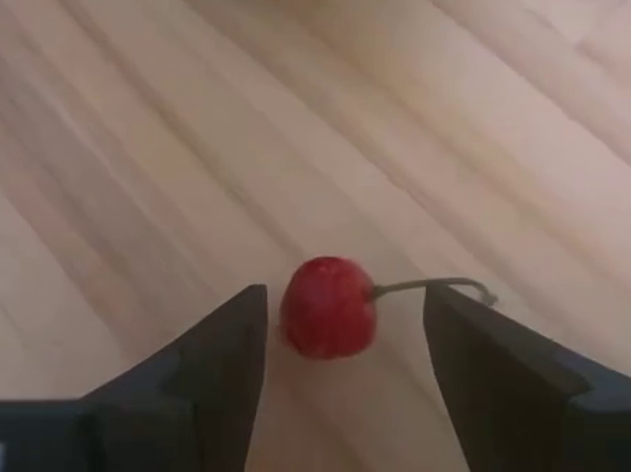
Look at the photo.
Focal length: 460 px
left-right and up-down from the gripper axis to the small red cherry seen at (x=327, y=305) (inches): 0.2 to the left, then 0.2 down
